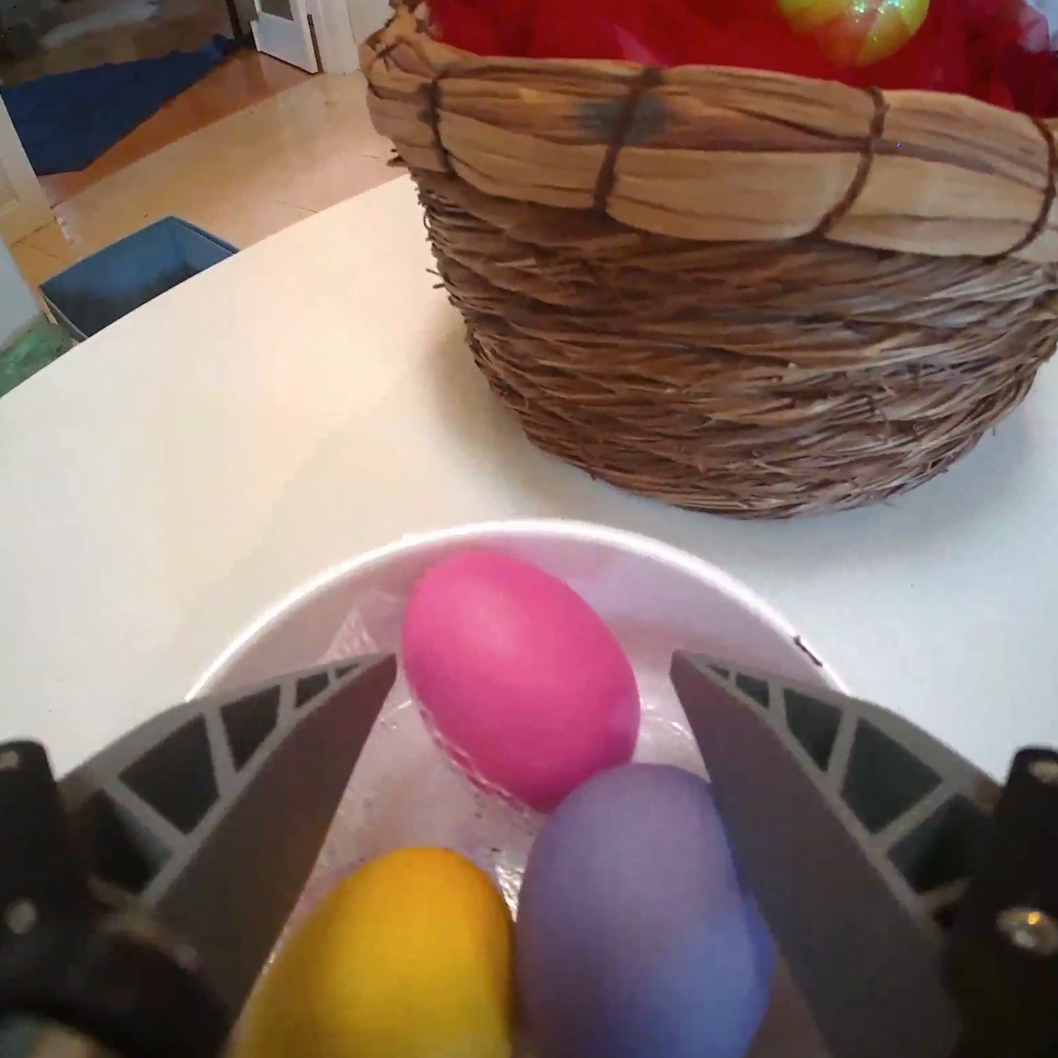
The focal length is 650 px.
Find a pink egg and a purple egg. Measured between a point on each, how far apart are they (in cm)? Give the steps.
Pink egg: pixel (520, 675), depth ≈ 11.4 cm
Purple egg: pixel (641, 932), depth ≈ 8.6 cm
Gap across the image ≈ 3.4 cm
Depth gap = 11.4 - 8.6 = 2.8 cm
Distance = sqrt(gap across the image^2 + depth gap^2) = sqrt(3.4^2 + 2.8^2) = 4.4 cm
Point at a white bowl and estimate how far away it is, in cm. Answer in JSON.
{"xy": [603, 550], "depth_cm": 13.7}
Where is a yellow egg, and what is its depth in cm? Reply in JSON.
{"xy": [380, 1000], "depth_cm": 8.6}
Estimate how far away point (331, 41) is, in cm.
285.0
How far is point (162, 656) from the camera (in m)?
0.179
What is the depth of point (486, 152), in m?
0.128
